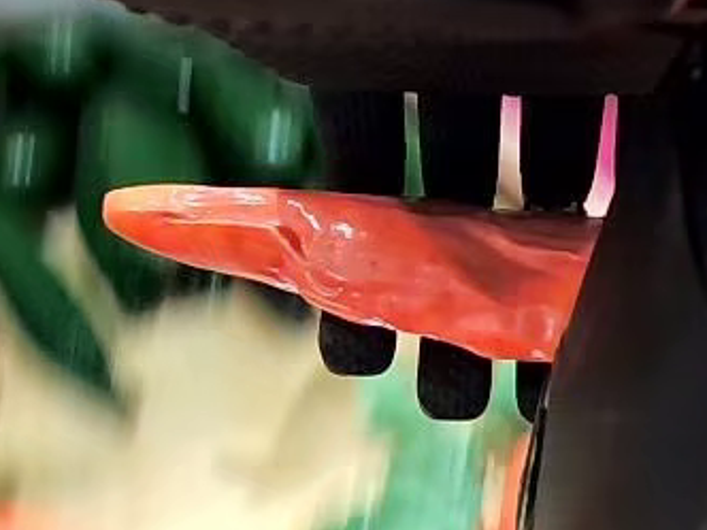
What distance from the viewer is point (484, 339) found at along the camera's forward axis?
108 mm

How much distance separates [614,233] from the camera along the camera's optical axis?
57 millimetres

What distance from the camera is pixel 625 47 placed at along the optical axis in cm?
5.8

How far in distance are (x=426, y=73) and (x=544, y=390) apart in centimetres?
4.3

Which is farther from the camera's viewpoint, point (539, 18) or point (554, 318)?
point (554, 318)

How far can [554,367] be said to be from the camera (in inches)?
2.85

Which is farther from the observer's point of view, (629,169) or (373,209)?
(373,209)

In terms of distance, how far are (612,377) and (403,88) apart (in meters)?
0.05

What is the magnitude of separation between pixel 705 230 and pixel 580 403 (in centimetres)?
2.6

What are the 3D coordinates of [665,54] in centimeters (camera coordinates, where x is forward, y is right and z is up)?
(5.7, 3.0, 2.0)

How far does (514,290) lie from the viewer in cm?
10.5

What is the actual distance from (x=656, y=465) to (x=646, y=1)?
4.4cm

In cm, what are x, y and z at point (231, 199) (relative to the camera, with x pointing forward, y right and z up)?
(12.0, -2.0, 1.1)

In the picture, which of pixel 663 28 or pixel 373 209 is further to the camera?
pixel 373 209

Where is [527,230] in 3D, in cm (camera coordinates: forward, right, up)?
(10.5, 2.9, 0.6)

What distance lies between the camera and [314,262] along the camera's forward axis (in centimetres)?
11.5

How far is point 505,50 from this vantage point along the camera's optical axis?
64mm

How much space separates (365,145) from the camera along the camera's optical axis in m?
0.12

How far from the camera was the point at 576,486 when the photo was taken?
0.07m

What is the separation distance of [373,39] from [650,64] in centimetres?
2.8

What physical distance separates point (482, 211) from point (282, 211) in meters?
0.03
